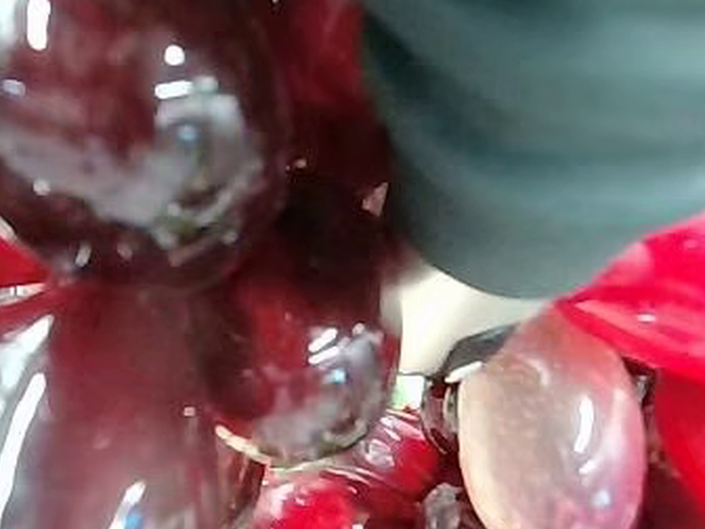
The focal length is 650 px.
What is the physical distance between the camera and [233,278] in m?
0.069

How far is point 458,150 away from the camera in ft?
0.193

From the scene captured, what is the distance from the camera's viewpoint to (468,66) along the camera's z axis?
53mm

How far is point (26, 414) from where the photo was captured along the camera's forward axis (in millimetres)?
52

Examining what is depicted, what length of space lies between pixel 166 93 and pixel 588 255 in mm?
42

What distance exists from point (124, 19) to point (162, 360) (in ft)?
0.103

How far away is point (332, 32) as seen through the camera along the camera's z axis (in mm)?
68

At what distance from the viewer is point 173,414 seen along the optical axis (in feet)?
0.203

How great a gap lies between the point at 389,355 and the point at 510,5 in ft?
0.119

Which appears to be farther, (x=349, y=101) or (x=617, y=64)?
(x=349, y=101)

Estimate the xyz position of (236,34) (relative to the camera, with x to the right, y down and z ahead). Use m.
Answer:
(-0.010, -0.020, 0.058)

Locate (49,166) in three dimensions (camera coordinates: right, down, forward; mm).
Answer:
(-26, -8, 54)

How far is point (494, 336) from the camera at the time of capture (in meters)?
0.078

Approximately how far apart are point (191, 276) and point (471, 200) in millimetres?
27

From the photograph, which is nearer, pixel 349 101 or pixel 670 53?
pixel 670 53

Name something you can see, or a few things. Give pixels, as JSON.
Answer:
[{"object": "grapes", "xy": [66, 395]}]

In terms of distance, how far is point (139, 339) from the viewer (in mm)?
63
